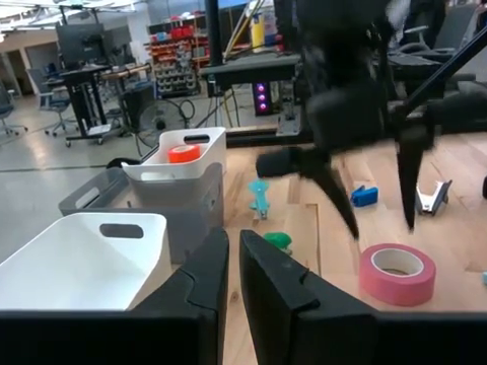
Q: Operator check: the tape at (397, 268) left or right of TCP? Tell me briefly.
A: For alignment with the tape at (397, 268), the direction of travel is right.
Q: Do you need to move left to be aligned with the small white bin at (83, 269)?
A: Yes.
Q: How much more must the gripper move forward for its fingers to be level with the small white bin at (83, 269)? Tell me briefly.
A: The axial distance from the jaws to the small white bin at (83, 269) is 262 mm.
Q: Along the line the hand is pointing, how far ahead of the fingertips does the tape at (397, 268) lie? Tell me briefly.
A: The approach-axis offset between the TCP and the tape at (397, 268) is 190 mm.
